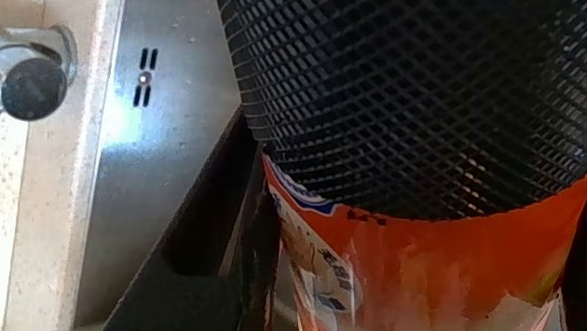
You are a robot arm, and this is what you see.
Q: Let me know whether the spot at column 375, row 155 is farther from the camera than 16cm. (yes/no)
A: No
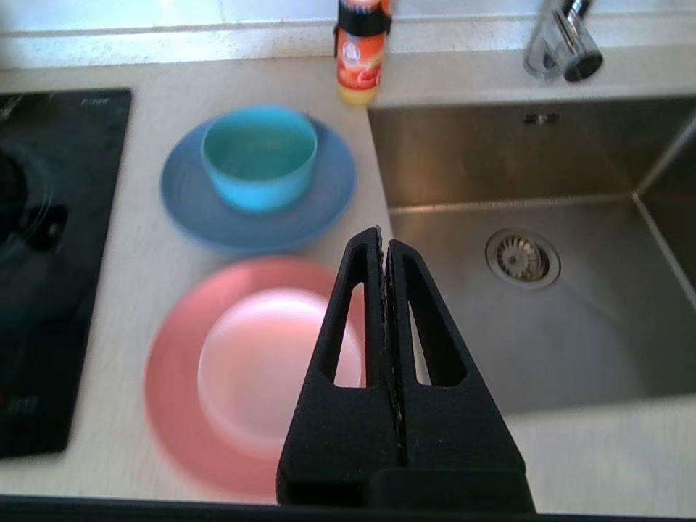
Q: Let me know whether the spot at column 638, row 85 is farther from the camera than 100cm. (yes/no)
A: No
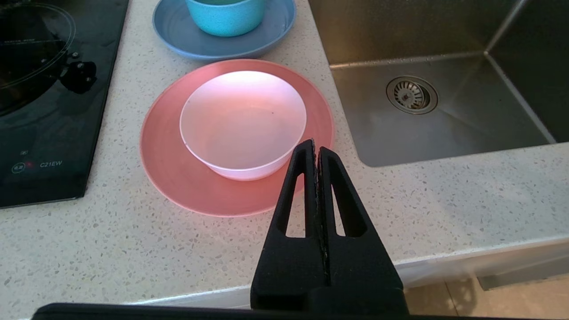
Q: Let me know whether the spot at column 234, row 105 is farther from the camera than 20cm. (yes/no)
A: Yes
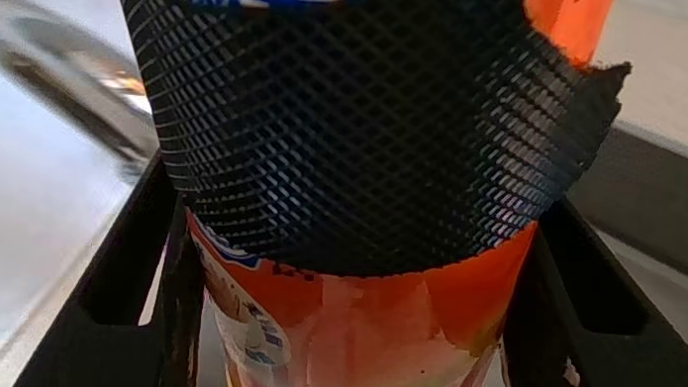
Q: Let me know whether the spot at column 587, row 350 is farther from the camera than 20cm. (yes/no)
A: No
